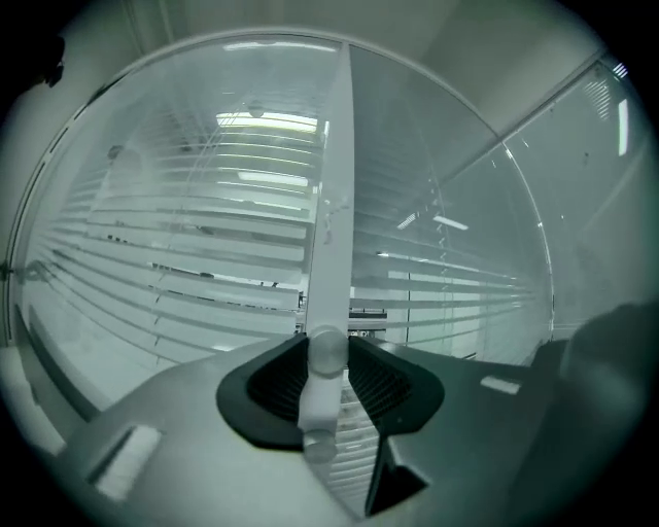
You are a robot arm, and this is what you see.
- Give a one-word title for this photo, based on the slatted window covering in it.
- Blinds
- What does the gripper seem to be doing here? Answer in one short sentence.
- It seems to be working at a window with blinds, perhaps to adjust them.
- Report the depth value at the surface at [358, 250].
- 175 mm
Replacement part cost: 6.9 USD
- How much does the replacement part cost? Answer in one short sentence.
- The replacement part costs 6.9 USD.
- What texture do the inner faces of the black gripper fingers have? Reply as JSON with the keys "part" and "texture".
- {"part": "inner faces of the gripper fingers", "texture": "ridged"}
